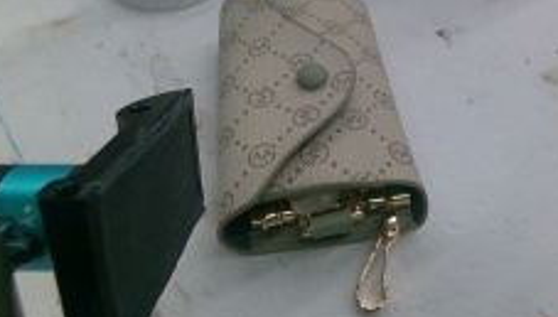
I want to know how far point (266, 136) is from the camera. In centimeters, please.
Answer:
16.2 centimeters
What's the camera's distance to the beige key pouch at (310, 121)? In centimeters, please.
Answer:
16.1 centimeters
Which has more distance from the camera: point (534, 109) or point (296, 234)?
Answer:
Point (534, 109)
